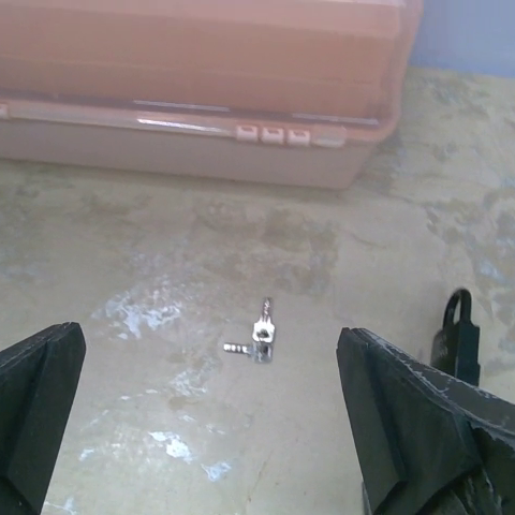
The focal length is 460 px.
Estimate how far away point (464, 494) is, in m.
0.071
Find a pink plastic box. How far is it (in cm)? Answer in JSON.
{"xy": [240, 90], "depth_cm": 33.8}
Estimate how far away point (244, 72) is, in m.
0.322
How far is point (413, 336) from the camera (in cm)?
40.2
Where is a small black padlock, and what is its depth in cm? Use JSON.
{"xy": [455, 346], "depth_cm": 34.6}
